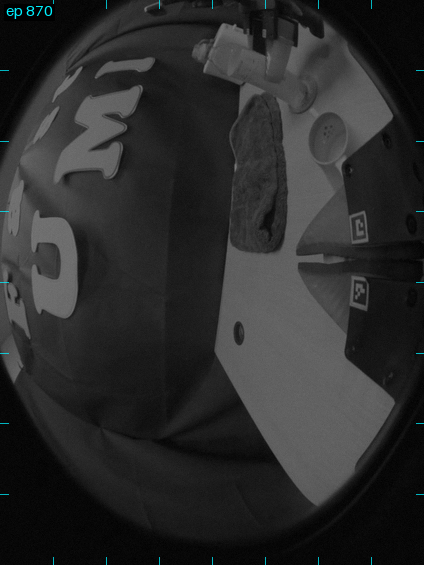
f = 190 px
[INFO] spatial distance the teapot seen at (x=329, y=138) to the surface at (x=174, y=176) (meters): 0.452
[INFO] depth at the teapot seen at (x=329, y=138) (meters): 0.122
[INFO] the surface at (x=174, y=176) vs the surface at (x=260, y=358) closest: surface at (x=260, y=358)
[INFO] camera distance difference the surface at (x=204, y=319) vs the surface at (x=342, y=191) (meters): 0.500
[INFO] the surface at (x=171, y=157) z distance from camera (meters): 0.439
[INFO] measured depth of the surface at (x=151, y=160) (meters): 0.425
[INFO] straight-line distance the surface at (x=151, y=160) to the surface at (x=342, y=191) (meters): 0.538
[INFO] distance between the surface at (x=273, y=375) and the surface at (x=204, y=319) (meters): 0.323
